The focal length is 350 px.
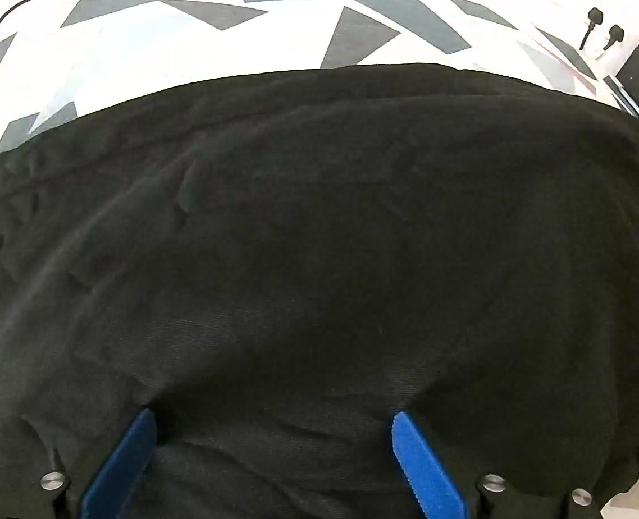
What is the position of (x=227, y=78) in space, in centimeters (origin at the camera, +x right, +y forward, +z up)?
(-4.7, 16.8, 10.2)

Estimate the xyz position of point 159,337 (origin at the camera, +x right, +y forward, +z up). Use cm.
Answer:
(-5.9, 11.6, -2.8)

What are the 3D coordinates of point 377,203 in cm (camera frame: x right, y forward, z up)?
(2.5, 14.4, 2.4)

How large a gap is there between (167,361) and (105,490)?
0.190ft

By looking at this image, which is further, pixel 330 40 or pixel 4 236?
pixel 330 40

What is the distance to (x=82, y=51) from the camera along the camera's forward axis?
0.627 feet

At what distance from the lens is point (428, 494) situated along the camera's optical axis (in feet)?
0.255

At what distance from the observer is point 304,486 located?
103 mm

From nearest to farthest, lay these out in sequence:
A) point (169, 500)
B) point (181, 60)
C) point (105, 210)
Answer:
point (169, 500) < point (105, 210) < point (181, 60)

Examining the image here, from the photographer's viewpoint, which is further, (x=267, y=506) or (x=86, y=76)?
(x=86, y=76)

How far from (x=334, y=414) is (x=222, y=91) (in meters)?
0.162

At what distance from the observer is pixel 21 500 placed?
0.137 ft

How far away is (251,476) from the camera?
4.02 inches

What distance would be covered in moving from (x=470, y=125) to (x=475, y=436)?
5.80 inches

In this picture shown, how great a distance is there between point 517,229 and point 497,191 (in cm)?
2.1

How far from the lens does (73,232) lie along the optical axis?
0.420 feet

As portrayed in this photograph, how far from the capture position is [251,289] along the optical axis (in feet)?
0.410

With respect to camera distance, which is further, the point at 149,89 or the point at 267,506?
the point at 149,89

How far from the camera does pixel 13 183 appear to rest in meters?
0.135

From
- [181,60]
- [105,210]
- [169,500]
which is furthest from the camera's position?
[181,60]

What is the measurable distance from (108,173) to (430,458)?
0.580ft

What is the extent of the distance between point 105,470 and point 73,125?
184 mm

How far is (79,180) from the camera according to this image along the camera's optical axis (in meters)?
0.140
